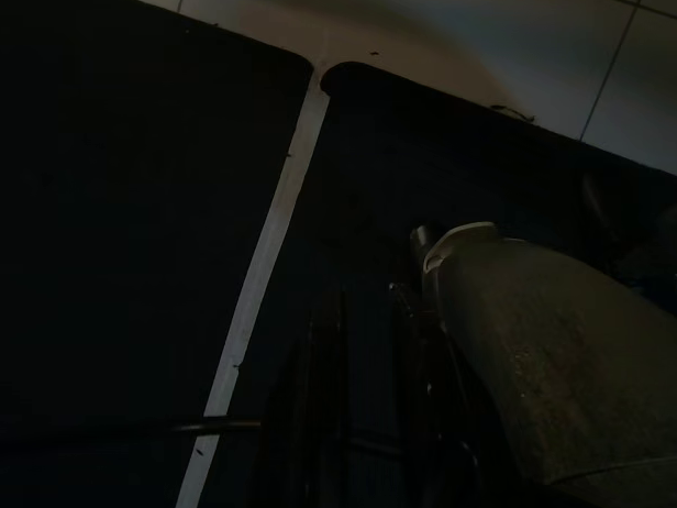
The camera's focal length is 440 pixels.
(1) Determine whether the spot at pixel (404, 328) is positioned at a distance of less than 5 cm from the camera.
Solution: no
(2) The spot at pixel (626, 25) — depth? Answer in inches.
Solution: The spot at pixel (626, 25) sits about 22.1 in away.
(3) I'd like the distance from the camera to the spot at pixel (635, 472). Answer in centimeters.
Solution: The spot at pixel (635, 472) sits about 7.4 cm away.
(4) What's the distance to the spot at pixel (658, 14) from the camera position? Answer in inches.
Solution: Close to 21.9 in.
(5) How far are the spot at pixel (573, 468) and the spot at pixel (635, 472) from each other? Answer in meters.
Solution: Around 0.010 m, point to point.
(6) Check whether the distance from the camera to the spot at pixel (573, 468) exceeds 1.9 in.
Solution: yes
